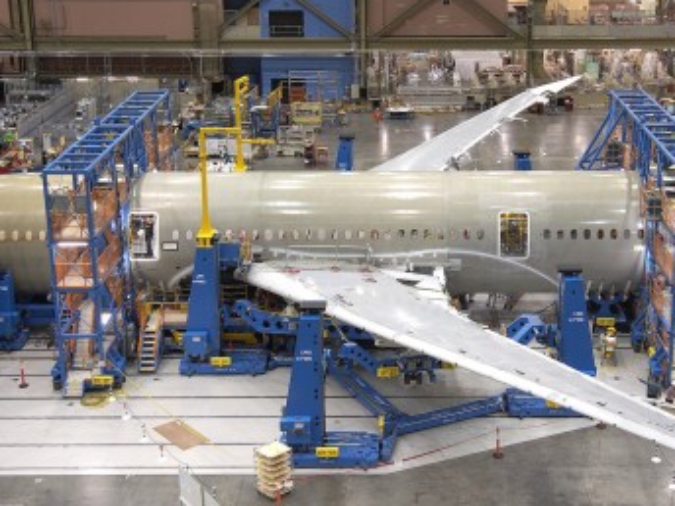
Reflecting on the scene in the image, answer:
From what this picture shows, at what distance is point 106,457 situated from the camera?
90.2 ft

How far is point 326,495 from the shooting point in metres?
25.3

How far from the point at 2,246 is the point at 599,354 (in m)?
18.6

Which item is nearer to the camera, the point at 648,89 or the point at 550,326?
the point at 550,326

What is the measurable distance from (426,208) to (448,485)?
32.8 feet

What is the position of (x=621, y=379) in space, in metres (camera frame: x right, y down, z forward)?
(8.17, 3.65, 31.06)

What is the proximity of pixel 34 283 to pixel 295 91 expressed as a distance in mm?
35863

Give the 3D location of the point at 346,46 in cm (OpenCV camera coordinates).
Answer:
(56, -1303, 6809)

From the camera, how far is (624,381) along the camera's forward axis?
30.9m

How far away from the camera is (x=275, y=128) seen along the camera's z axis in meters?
57.7

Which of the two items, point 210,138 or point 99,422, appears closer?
point 99,422

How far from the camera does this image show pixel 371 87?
6976 cm

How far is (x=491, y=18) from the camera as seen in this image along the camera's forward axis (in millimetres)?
68163

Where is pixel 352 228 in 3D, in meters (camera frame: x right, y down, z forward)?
(0.45, -0.75, 32.98)

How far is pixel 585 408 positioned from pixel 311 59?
50.9m

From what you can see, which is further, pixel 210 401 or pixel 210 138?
pixel 210 138

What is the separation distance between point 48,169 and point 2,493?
338 inches

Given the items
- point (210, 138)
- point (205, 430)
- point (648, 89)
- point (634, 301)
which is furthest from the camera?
point (648, 89)

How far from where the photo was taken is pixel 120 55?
231 feet

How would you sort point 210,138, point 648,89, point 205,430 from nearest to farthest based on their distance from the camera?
point 205,430 < point 210,138 < point 648,89

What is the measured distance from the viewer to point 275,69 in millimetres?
69273

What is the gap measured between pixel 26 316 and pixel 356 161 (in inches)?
923

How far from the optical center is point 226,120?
59452 mm
